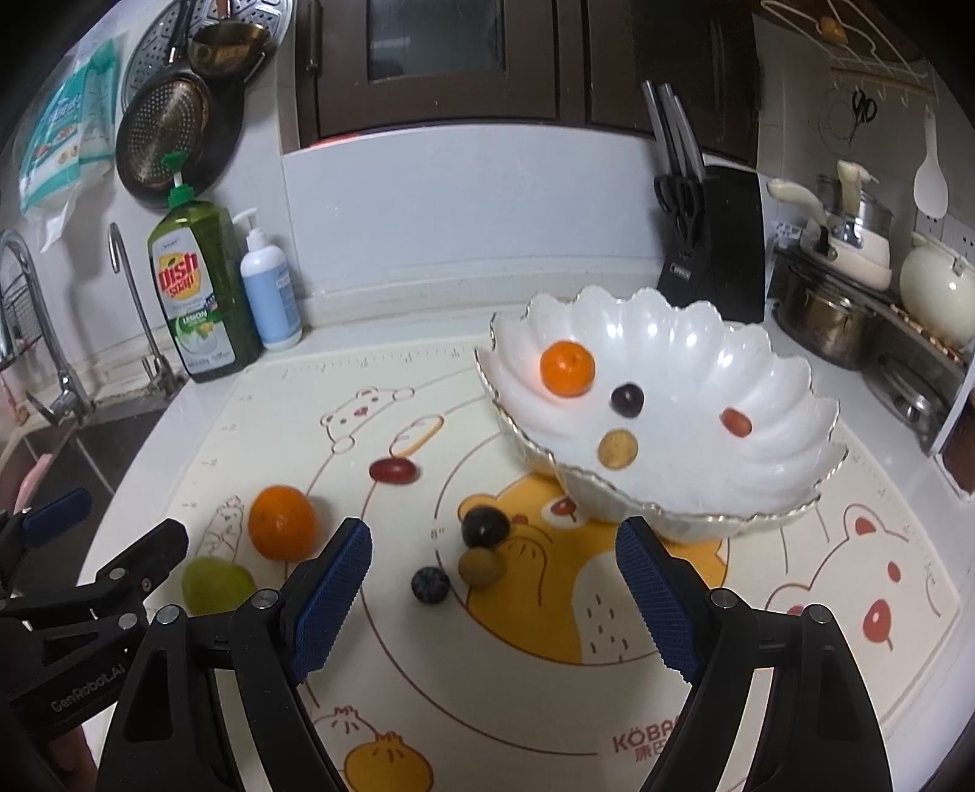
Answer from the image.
Question: Which side of the image would the green dish soap bottle move toward on its way to the white bowl at (780, 396), the left or the right?
Answer: Right.

Question: Is the dark blue berry sitting left or right of the black knife block at (713, 244) in the photo?
Answer: Left.

Question: With the wrist camera held in place, toward which side should the small red fruit at (736, 422) be moved to centre it horizontally in the image?
Answer: Left.

Question: i want the brownish ball at (482, 567) where the tan round fruit at (617, 449) is. how far left/right, up/down and forward/back in camera terms? In millimeters, please.
Answer: 88 mm right; 58 mm up; 52 mm forward.

Question: Which way does the brownish ball have to go in the picture to reach the dark grape? Up or down?
Answer: Up.

Question: From the white bowl at (780, 396), which vertical direction in the image leads to the dark blue berry? Say up or down.
Answer: Down.

